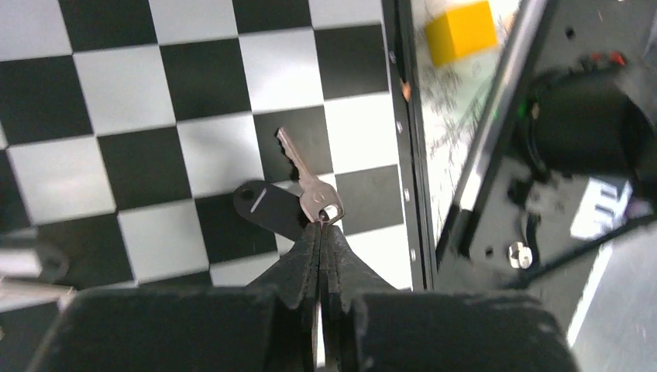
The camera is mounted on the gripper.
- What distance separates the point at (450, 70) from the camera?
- 19.7cm
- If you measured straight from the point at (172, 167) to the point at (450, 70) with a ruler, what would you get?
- 16.4cm
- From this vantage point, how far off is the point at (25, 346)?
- 16.0cm
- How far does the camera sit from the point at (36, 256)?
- 15.4cm
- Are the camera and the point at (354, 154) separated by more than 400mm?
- No
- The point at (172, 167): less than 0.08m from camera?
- No
